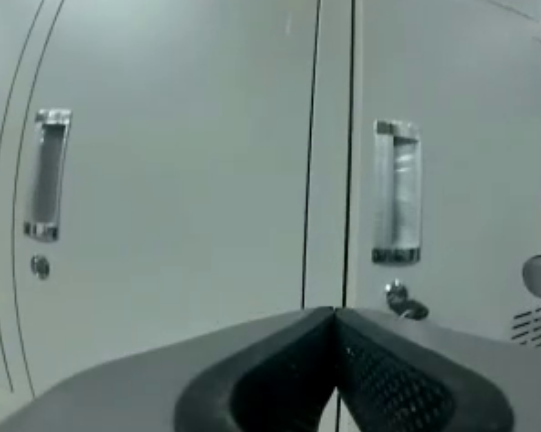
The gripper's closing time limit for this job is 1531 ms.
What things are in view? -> Cabinet doors, handles, locks, a key, vent slots, gripper
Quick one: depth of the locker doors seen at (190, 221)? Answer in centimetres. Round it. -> The depth of the locker doors seen at (190, 221) is 21 centimetres.
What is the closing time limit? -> The gripper's closing time limit is 1531 ms.
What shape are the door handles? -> Upright rectangles
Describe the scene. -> A dark gripper points toward pale grey cabinet doors. Two doors have shiny recessed handles with locks below them, and the right lock appears to have a key in it. Part of a set of vent slots shows at the right edge.
